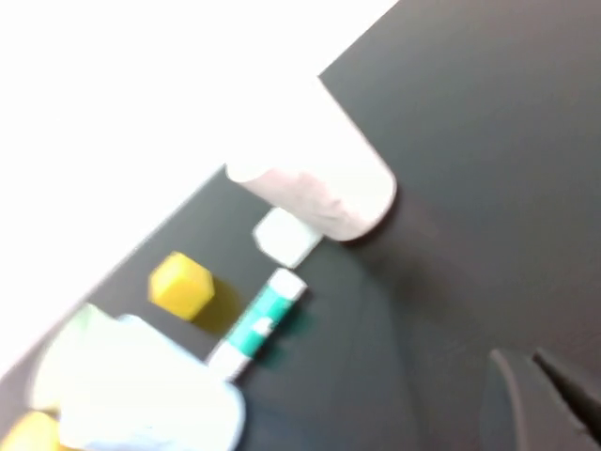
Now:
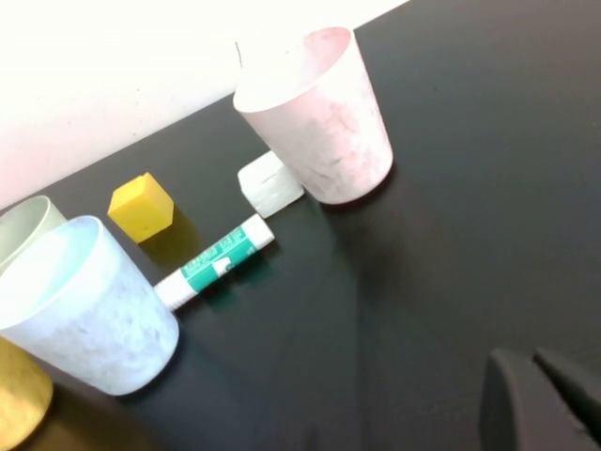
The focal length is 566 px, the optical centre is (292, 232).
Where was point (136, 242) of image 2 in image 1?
[186, 320]
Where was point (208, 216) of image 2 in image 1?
[243, 279]
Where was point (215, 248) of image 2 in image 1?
[253, 311]
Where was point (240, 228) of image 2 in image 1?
[269, 287]
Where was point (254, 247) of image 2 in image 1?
[290, 300]
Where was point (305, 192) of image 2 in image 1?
[323, 235]
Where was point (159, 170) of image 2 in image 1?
[186, 246]
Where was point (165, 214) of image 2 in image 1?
[206, 288]
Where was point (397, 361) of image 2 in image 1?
[444, 380]
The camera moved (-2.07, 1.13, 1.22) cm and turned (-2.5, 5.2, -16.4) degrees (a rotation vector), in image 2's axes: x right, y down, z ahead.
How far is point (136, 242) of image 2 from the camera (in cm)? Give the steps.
Same point in image 1: (186, 320)
Lens distortion: small
Corrected for the turn = (186, 320) rotated by (2.5, -5.2, 16.4) degrees = (115, 255)
Parallax in x = 115 - 136 = -21 px
Pixels from centre = 115 - 292 = -177 px
Depth = (focal length * move right - pixels from centre * move ahead) / parallax = (566 * (-2.07) - (-177) * 1.22) / (-21) = (-1171.62 - (-215.94)) / (-21) = -955.68 / (-21) = 45.5 cm
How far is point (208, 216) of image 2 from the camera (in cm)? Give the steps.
Same point in image 1: (243, 279)
Lens distortion: small
Corrected for the turn = (243, 279) rotated by (2.5, -5.2, 16.4) degrees = (184, 232)
Parallax in x = 184 - 208 = -24 px
Pixels from centre = 184 - 292 = -108 px
Depth = (focal length * move right - pixels from centre * move ahead) / parallax = (566 * (-2.07) - (-108) * 1.22) / (-24) = (-1171.62 - (-131.76)) / (-24) = -1039.86 / (-24) = 43.3 cm
